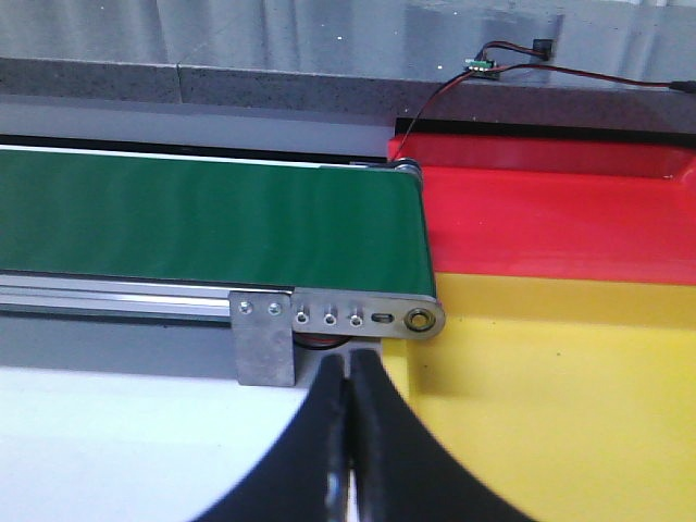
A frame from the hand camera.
Question: Tell me the sideways offset of the yellow tray at <544, 413> relative to the end effector.
a: left: 11 cm
b: right: 11 cm
Answer: b: right: 11 cm

Question: Looking down from my wrist, is the metal bracket off to my left?
a: Yes
b: No
Answer: a: Yes

Question: depth from camera for the yellow tray at <544, 413>
a: 6 cm
b: 18 cm
c: 30 cm
d: 11 cm
Answer: c: 30 cm

Question: fingertips to the red tray at <544, 218> under 20 cm?
a: Yes
b: No
Answer: b: No

Question: In the camera's picture, would you move the gripper up or down to point at the yellow tray at <544, 413>?
a: down
b: up
Answer: a: down

Question: depth from camera for the metal bracket
a: 205 cm
b: 108 cm
c: 30 cm
d: 57 cm
Answer: c: 30 cm

